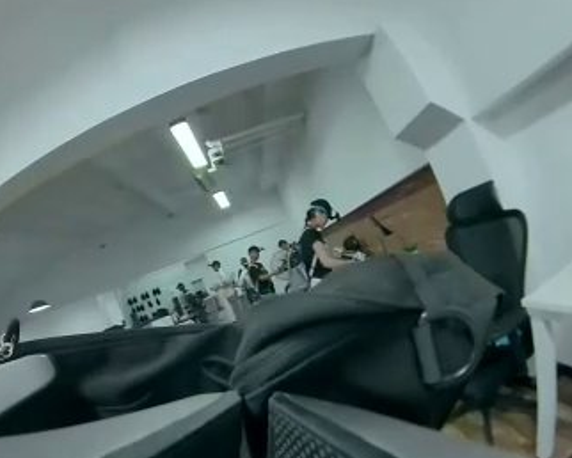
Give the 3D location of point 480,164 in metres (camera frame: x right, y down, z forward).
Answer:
(0.924, -0.326, 1.157)

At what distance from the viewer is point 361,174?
8.053 ft

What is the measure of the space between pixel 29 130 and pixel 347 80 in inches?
85.78

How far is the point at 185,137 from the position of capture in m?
2.552

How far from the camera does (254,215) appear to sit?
4.855m

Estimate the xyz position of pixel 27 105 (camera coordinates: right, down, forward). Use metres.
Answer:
(-1.355, -0.733, 1.020)

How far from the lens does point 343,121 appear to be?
7.817 ft

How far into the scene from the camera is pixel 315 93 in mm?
2665

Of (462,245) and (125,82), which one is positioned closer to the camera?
(125,82)

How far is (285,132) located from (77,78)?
2486 millimetres

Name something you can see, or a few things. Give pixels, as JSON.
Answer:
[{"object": "ring", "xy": [457, 345]}]

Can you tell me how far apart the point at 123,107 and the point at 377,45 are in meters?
1.301

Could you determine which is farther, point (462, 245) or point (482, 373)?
point (462, 245)

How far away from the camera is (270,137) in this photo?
3.287 metres

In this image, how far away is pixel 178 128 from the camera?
236.6 cm

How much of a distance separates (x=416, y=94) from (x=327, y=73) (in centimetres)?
131.4

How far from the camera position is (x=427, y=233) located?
2.011 m
